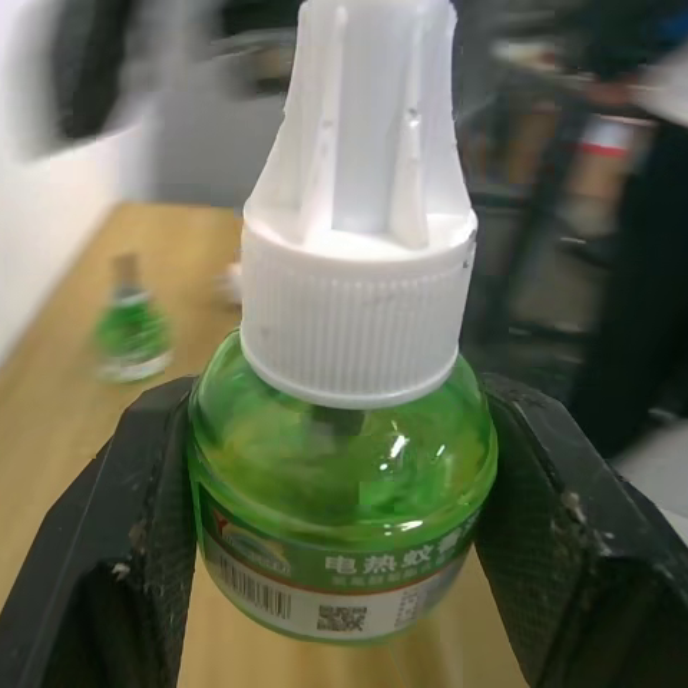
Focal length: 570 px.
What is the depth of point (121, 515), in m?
0.06
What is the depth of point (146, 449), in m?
0.07
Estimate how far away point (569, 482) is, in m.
0.06
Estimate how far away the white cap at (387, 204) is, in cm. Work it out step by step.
Physical size ≈ 2.4 cm
Opposite edges: (247, 204), (469, 204)
Size in the image = 469 − 247 = 222 px
Distance from the camera = focal length × physical size ÷ size in the image = 570 × 2.4 ÷ 222 = 6.2 cm
